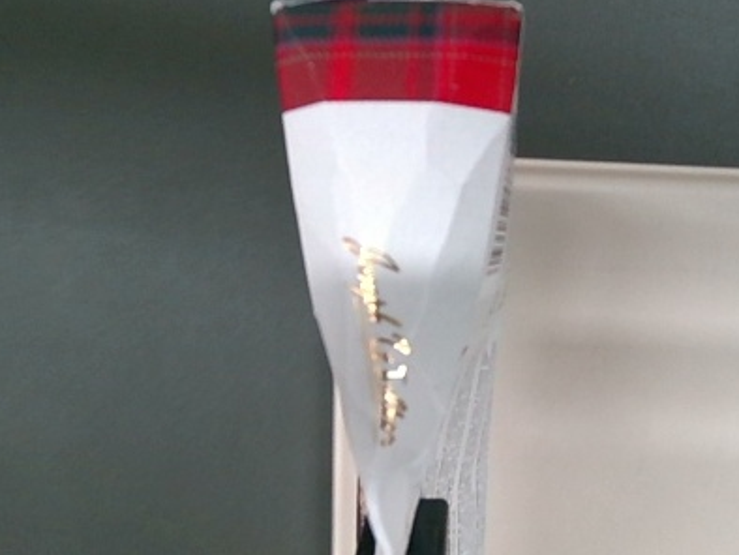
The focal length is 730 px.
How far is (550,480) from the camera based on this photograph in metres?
0.331

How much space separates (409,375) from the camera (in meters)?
0.131

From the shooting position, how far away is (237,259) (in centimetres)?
33.4

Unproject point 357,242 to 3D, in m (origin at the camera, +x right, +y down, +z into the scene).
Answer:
(-0.002, -0.006, 0.131)

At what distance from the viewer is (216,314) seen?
1.098ft

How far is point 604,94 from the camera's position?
0.329 metres

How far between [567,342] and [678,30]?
0.508 feet

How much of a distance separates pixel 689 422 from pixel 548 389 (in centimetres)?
7.1

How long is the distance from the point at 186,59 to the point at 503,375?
0.649 feet

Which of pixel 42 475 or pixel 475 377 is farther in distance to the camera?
pixel 42 475

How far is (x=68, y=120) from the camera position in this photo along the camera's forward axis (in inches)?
13.05

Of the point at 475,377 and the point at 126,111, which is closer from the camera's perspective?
the point at 475,377

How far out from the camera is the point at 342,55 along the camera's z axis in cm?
13.2

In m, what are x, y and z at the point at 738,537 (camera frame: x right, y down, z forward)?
(0.179, 0.127, 0.332)

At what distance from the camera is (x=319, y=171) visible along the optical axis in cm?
13.4

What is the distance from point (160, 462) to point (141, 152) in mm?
138

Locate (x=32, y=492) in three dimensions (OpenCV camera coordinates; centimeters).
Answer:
(-14.8, 9.6, 33.9)

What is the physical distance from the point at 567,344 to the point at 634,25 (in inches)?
5.96

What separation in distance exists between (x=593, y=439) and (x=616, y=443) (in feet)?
0.037

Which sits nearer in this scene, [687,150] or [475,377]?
[475,377]

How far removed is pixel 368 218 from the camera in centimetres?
13.1
